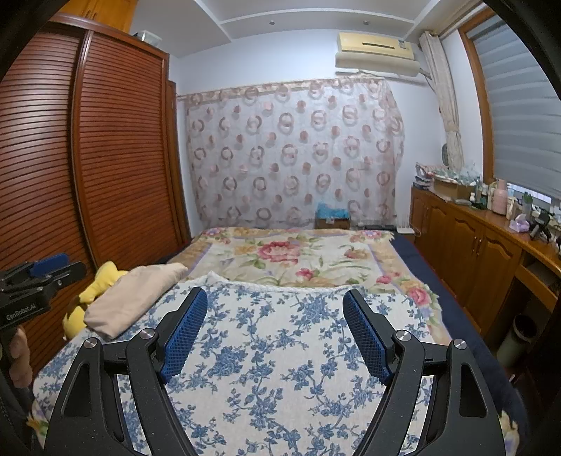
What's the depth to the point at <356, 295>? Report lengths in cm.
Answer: 10.6 cm
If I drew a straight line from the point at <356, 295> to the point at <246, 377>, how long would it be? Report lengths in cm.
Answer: 23.8 cm
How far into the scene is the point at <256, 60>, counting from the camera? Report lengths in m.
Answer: 1.721 m
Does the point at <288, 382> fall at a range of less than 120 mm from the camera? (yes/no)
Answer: no
